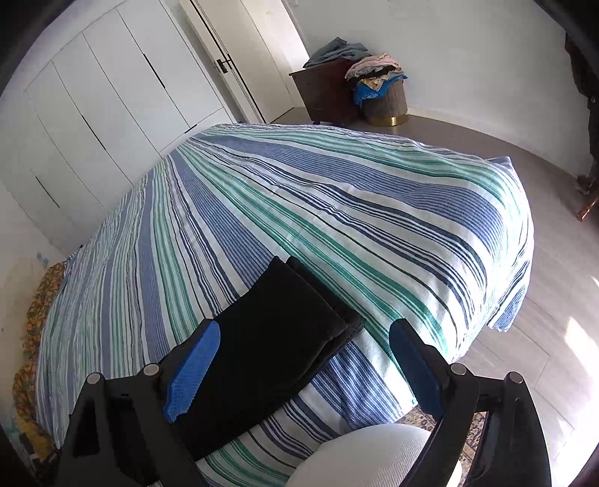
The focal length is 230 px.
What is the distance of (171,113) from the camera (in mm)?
1597

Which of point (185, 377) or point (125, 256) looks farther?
point (125, 256)

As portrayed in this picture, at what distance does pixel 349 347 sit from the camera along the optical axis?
172mm

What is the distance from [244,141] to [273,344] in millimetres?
672

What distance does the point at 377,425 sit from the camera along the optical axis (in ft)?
0.464

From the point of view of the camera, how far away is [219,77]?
5.726 feet

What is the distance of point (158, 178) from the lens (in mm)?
938

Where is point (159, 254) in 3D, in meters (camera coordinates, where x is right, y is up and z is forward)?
(-0.316, 0.007, 0.441)

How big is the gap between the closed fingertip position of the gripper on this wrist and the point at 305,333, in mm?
50

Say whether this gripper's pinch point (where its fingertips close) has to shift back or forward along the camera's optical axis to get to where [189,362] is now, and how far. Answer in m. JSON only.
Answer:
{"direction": "back", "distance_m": 0.052}

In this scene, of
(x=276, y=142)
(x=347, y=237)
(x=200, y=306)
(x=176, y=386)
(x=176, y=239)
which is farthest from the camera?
(x=276, y=142)

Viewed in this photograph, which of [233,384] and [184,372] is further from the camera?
[233,384]

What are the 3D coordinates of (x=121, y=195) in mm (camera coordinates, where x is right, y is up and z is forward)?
(-1763, 608, 1688)

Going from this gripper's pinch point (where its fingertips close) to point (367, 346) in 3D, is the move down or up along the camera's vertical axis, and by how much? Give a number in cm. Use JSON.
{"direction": "down", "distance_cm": 3.4}

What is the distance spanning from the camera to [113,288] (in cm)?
47.1

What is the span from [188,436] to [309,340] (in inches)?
6.34

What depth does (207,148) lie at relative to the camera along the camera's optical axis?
85.9 cm

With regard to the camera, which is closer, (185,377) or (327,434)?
(185,377)

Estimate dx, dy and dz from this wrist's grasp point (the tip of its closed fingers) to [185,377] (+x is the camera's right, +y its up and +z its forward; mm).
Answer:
(-46, -10, -58)

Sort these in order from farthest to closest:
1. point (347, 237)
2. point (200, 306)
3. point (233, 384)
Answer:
point (200, 306) > point (347, 237) > point (233, 384)

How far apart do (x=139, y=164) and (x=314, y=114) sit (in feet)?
5.525

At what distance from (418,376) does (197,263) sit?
0.366 meters

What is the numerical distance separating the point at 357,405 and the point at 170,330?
10.87 inches

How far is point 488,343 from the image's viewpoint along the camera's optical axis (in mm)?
489

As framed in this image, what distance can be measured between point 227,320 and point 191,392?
16.7 cm

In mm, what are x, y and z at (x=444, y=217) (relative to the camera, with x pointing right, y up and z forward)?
(142, 40, 195)

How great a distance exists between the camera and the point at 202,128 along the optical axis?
6.111 ft
